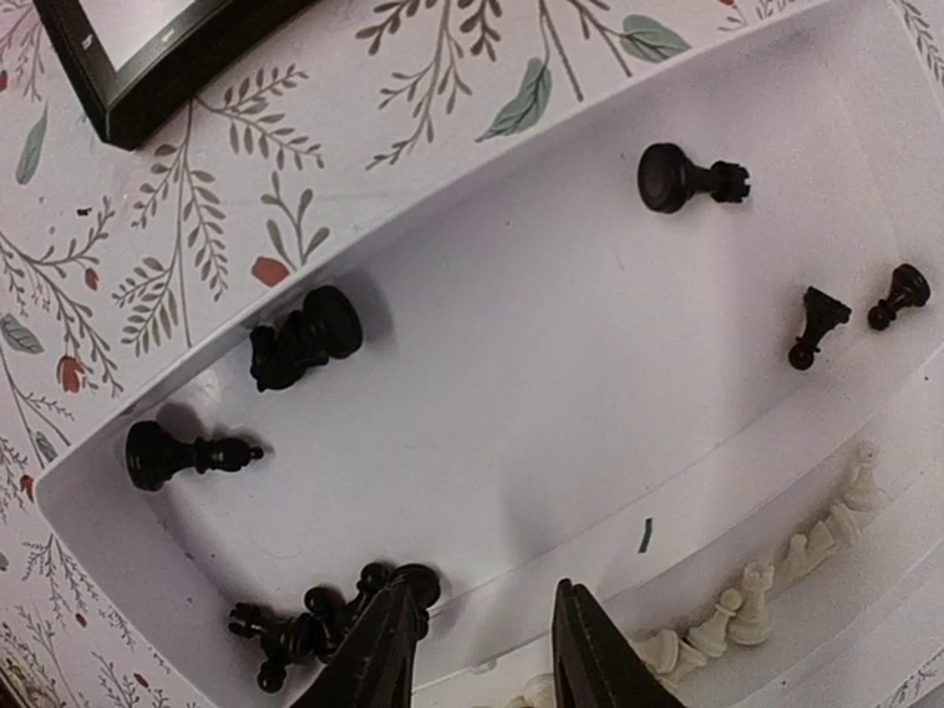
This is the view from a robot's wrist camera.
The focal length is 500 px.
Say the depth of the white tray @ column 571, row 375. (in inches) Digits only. 5.1
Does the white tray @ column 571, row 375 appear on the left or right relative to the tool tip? right
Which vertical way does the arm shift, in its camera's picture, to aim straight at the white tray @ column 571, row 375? up
